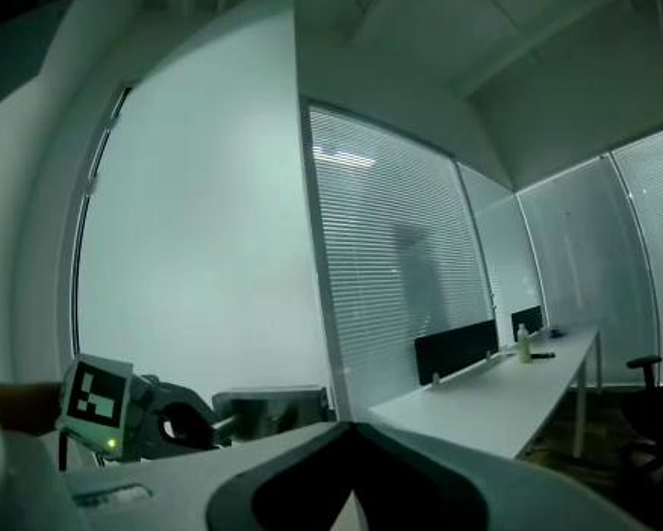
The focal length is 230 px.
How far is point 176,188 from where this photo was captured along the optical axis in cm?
75.8

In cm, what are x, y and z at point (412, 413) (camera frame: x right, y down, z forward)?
(28.2, 52.1, 66.0)

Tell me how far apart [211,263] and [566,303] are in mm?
2789

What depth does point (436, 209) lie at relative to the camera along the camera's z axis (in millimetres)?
1322

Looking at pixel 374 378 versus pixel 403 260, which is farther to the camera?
pixel 403 260

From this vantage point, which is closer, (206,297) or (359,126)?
(206,297)

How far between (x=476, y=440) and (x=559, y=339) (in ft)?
4.534

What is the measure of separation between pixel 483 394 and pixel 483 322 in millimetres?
628

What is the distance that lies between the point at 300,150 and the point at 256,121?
249 mm

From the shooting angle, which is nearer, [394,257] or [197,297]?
[197,297]

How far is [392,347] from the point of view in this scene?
0.924 m

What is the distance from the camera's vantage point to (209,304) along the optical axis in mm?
699

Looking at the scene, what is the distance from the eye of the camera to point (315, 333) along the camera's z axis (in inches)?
32.06

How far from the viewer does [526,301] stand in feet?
5.076

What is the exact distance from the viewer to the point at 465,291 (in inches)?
48.50

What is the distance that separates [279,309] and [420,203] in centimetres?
99.7

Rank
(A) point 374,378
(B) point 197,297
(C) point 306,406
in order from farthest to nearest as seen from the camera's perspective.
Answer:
1. (A) point 374,378
2. (B) point 197,297
3. (C) point 306,406

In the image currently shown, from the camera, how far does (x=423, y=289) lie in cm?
109.2

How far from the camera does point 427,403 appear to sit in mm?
721

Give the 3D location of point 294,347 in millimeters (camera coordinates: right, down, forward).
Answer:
(-136, 287, 768)

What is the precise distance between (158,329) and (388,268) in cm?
93.2

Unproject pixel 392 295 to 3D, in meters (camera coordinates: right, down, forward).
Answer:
(0.281, 0.135, 1.005)

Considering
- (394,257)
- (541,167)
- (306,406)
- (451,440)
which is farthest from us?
(541,167)
